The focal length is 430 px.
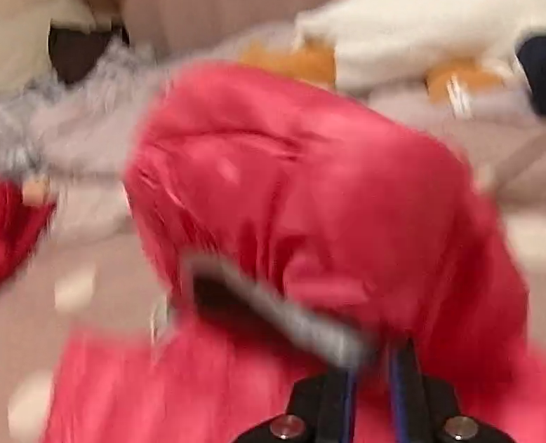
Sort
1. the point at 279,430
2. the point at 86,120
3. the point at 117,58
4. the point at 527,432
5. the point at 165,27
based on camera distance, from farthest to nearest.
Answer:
the point at 165,27, the point at 117,58, the point at 86,120, the point at 527,432, the point at 279,430

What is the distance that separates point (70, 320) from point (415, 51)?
55.3 centimetres

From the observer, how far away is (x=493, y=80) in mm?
463

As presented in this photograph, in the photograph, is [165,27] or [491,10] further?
[165,27]

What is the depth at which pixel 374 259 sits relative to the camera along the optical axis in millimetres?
113

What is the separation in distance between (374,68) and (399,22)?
0.254 ft

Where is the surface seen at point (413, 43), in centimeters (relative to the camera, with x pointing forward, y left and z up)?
(53.3, -18.3, 24.8)

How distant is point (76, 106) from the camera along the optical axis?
37.38 inches

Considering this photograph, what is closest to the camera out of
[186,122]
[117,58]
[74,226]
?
[186,122]

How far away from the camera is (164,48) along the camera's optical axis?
149.2 centimetres

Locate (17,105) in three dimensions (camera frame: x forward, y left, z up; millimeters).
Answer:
(1006, 724, 314)

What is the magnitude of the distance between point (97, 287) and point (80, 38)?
3.425ft

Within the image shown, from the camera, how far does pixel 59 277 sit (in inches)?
20.86

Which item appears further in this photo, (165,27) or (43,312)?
(165,27)

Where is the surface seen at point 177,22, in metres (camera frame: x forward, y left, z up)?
(1.415, 0.376, 0.709)

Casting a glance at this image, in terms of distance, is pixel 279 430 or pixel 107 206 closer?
pixel 279 430

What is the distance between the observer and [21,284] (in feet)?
1.807

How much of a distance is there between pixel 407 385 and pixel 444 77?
522 millimetres

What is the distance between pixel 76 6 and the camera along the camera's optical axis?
141.0 centimetres

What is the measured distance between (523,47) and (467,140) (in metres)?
0.133

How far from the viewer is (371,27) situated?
0.561 m

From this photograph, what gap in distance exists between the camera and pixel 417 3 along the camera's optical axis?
53.3 cm

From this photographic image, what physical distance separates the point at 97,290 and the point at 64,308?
49 mm
